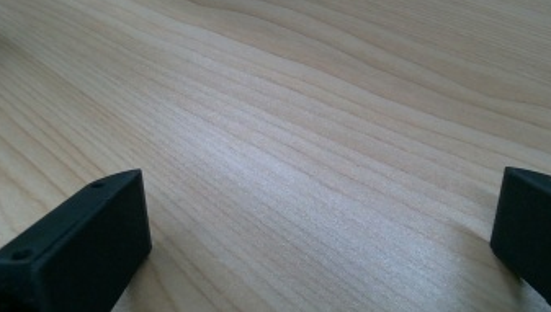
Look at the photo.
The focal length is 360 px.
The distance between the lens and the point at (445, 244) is 11.0 cm.
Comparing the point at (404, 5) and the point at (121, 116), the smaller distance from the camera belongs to the point at (121, 116).
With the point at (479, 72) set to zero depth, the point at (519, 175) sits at -7.9 cm.
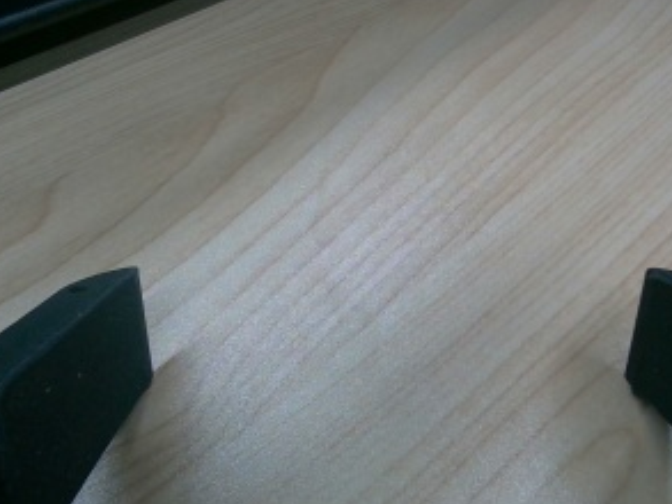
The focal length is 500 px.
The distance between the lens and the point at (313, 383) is 9.0 cm.
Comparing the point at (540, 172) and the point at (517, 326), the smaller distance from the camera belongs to the point at (517, 326).
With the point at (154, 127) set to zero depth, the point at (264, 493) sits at -5.2 cm.
